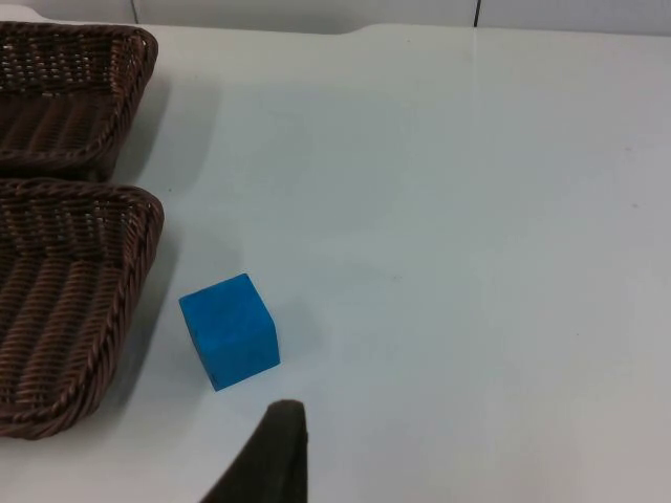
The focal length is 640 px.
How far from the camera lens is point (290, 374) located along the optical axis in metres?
0.443

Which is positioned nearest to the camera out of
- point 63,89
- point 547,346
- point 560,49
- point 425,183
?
point 547,346

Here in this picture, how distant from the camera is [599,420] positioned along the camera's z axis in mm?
418

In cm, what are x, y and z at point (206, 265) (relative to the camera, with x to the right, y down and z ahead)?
(-10.1, -0.3, 50.6)

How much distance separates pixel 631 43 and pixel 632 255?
0.318 meters

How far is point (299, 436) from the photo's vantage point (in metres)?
0.101

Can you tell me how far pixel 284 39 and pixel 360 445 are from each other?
0.485m

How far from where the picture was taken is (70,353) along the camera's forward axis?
0.438m

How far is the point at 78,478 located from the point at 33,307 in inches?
5.33

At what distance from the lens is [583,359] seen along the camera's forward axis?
17.64 inches

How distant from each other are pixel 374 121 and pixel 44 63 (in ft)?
1.048

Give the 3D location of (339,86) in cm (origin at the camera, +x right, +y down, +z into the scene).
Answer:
(0.6, -18.8, 65.8)

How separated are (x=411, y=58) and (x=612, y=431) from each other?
0.441 m

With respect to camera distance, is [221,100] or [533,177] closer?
[533,177]

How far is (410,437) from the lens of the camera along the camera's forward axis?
41.2 cm

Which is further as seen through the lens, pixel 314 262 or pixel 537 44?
pixel 537 44

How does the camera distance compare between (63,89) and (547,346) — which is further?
(63,89)

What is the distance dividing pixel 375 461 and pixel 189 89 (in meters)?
0.432

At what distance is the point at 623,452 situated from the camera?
0.405 metres

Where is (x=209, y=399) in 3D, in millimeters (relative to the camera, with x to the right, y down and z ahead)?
(-84, 88, 431)

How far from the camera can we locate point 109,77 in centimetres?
61.8

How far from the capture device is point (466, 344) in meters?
0.457

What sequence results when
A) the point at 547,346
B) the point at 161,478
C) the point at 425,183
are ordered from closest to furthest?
the point at 161,478, the point at 547,346, the point at 425,183
